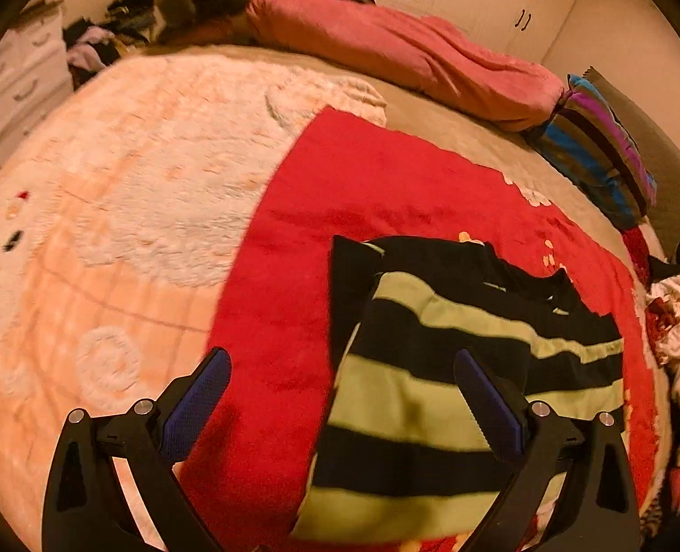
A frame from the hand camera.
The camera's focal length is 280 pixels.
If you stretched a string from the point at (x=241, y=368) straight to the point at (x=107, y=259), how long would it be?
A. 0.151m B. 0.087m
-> A
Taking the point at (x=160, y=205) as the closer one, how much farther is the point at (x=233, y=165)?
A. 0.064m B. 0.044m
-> B
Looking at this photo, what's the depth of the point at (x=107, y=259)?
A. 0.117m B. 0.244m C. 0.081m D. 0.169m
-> D
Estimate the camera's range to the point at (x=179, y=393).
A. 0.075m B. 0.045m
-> A
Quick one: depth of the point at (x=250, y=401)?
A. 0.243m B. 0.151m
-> B
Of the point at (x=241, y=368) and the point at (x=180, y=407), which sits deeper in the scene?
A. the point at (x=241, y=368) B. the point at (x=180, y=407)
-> A
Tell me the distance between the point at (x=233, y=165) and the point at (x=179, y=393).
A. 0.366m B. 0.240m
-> B
